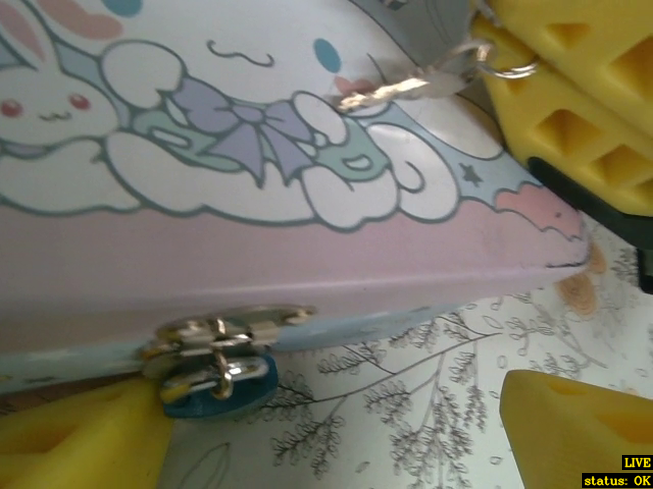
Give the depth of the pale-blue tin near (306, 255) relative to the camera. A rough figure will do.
5 cm
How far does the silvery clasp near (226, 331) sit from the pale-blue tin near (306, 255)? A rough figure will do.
2 cm
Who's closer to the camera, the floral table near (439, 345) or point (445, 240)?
point (445, 240)
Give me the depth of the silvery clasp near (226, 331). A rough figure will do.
6 cm
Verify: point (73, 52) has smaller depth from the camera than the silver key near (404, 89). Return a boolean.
true
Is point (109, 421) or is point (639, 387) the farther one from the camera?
point (639, 387)
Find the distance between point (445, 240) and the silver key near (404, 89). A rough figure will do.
3 cm
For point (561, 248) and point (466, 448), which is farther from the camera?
point (466, 448)
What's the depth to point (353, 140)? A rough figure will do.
7 cm
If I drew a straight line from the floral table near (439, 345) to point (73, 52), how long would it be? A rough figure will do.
15 cm
